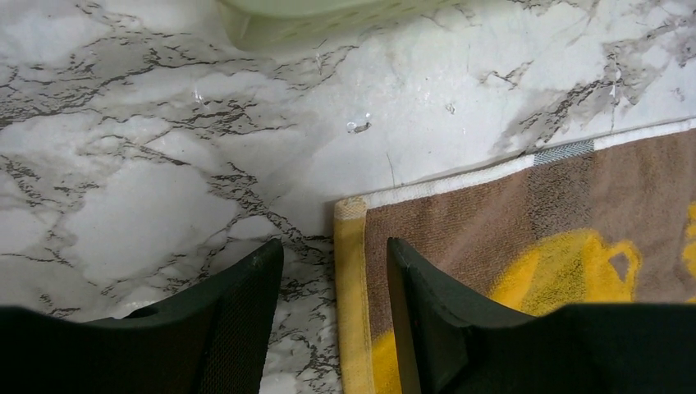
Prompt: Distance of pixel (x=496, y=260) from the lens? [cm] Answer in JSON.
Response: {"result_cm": 19.8}

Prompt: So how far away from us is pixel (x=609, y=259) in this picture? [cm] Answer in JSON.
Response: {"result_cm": 23.2}

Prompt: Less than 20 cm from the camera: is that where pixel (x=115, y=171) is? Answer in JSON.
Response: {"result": true}

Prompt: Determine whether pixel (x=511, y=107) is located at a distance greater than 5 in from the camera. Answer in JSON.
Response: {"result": true}

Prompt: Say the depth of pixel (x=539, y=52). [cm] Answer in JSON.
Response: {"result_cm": 18.1}

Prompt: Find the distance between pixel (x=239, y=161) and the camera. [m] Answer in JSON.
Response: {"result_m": 0.140}

